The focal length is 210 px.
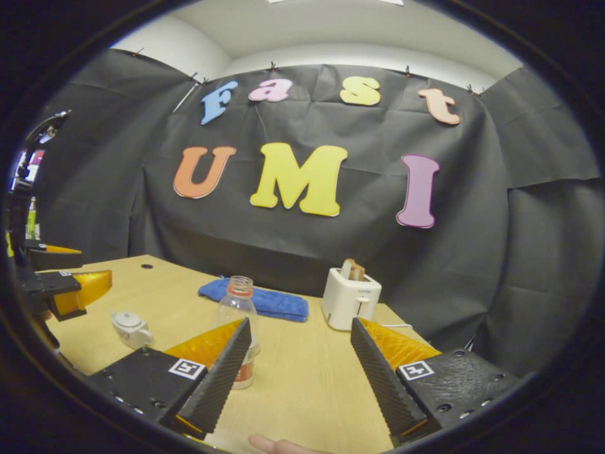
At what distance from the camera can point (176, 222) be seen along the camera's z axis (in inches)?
33.36

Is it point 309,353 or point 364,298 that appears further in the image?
point 364,298

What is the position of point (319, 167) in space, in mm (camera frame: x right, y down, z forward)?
(62, -256, 732)

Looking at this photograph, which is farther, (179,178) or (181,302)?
(179,178)

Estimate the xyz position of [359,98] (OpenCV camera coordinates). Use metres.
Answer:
(0.268, -0.698, 0.749)

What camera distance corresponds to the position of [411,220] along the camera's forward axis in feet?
2.012

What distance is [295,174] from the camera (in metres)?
0.752

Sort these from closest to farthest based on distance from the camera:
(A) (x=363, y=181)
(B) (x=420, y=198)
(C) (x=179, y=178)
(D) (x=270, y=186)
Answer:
(B) (x=420, y=198) → (A) (x=363, y=181) → (D) (x=270, y=186) → (C) (x=179, y=178)

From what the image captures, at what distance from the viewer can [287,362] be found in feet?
1.026

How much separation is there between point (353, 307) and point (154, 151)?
55.41 inches

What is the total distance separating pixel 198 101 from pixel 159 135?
0.361m

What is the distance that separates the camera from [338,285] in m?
0.510

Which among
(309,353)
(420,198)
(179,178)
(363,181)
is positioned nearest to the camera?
(309,353)

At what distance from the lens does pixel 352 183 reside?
0.696 m

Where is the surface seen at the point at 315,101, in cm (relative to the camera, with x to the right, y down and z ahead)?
(5.8, -68.0, 78.8)

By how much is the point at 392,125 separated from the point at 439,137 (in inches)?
8.39

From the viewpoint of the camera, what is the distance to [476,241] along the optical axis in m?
0.530

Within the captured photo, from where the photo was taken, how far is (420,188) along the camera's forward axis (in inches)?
23.74

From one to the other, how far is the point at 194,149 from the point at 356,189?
859 mm

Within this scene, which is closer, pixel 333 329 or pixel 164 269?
pixel 333 329

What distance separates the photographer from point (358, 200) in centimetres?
68.6

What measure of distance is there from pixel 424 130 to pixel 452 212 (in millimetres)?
410

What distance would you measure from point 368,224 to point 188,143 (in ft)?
3.433
